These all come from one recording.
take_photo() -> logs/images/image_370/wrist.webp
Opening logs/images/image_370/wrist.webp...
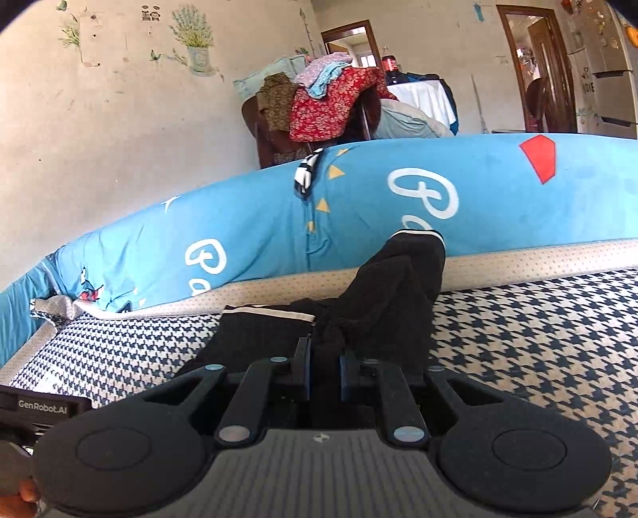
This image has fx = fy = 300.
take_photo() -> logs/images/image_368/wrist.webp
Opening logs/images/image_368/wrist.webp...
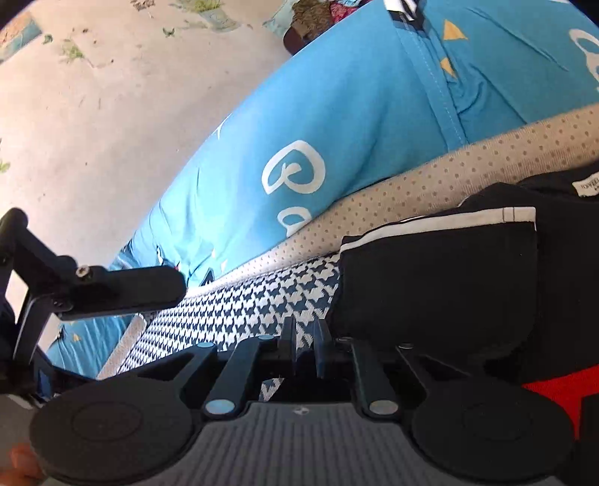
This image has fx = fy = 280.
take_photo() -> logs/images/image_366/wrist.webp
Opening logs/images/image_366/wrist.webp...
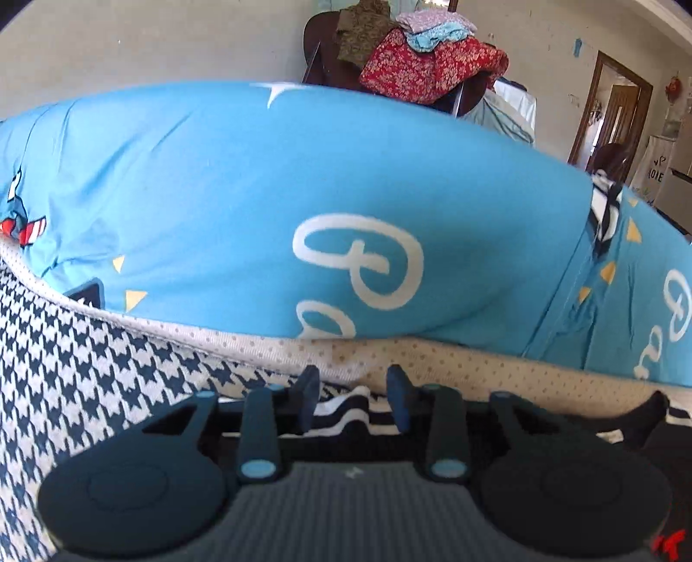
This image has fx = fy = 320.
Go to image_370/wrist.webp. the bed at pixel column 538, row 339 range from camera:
0.22 metres
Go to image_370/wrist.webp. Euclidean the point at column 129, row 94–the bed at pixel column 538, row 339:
1.33 metres
